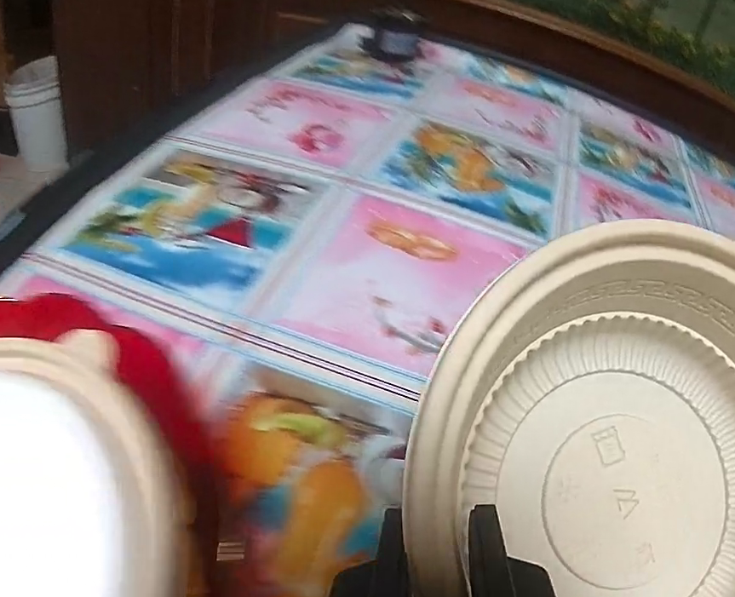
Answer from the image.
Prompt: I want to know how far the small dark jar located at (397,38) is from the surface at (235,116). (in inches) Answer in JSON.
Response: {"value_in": 9.2}

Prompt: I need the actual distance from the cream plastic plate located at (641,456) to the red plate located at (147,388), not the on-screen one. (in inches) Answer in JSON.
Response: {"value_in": 6.3}

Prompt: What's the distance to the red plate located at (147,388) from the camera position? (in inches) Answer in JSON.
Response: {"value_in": 6.3}

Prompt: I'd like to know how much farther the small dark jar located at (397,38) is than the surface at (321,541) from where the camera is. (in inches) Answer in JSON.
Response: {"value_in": 14.1}

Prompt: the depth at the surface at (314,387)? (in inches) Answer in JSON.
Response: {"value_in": 8.9}

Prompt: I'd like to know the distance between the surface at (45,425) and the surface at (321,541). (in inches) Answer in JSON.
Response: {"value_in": 4.2}

